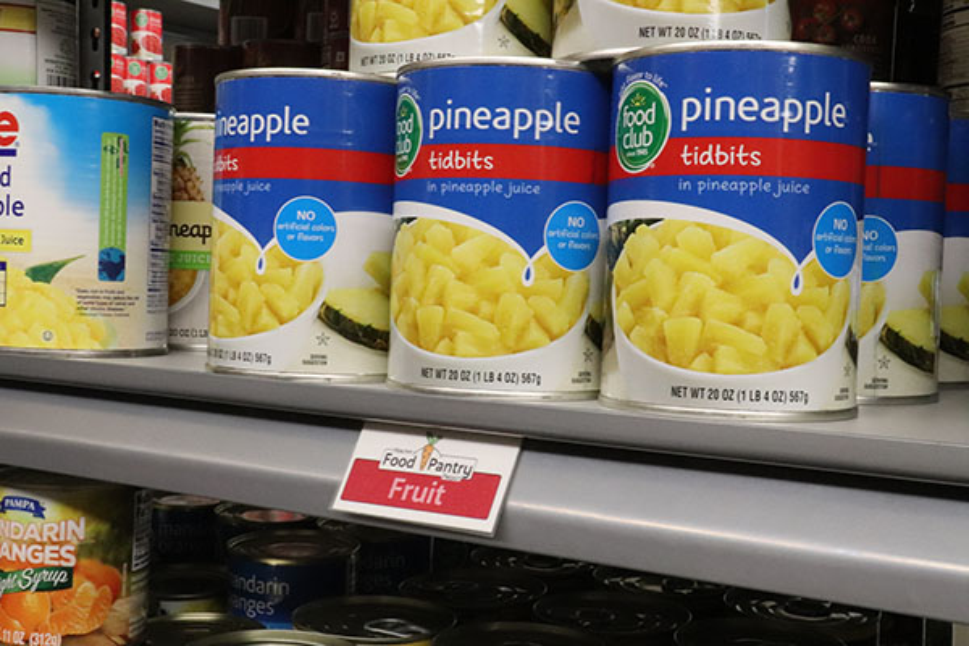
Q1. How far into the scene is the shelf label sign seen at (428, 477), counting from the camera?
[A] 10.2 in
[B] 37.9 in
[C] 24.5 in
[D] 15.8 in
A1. C

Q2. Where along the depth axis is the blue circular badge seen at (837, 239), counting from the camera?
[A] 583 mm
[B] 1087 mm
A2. A

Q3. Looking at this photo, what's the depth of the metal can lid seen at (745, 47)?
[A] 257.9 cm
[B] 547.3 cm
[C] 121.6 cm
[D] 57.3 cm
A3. D

